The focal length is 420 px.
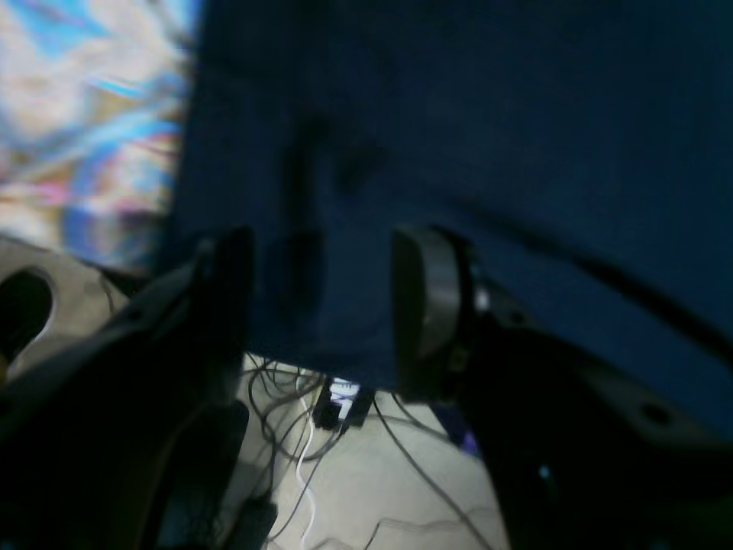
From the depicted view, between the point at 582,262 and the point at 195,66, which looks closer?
the point at 195,66

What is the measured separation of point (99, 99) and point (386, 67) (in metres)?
0.119

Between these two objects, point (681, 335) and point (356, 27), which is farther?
point (681, 335)

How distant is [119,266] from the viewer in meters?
0.172

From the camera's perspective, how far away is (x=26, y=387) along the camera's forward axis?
2.24 inches

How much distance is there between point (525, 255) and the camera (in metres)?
0.221

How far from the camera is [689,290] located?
25.1 cm

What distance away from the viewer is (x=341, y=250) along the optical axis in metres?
0.197

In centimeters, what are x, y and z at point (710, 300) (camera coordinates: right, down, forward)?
(20.1, 1.5, 25.6)

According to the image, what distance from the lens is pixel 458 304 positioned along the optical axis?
8.5cm

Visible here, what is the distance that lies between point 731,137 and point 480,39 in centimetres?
15.4

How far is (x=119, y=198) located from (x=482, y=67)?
16.9 cm

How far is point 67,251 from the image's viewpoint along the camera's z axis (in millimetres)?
167

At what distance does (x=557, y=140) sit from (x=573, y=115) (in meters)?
0.014

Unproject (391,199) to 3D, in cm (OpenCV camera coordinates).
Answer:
(1.1, -3.6, 19.9)

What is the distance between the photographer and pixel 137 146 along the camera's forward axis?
0.540ft

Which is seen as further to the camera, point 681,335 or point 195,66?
point 681,335

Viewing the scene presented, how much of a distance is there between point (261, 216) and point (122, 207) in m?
0.058

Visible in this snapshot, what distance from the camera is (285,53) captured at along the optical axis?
0.170 meters

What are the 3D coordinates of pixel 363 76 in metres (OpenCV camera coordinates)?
(-0.001, -0.086, 0.181)

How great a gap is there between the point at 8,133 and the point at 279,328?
0.447 feet
